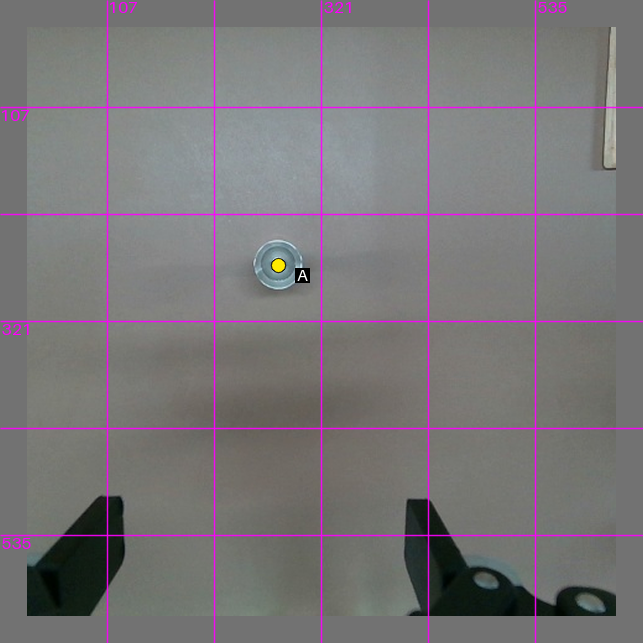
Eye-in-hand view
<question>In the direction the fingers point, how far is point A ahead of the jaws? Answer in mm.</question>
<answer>340</answer>
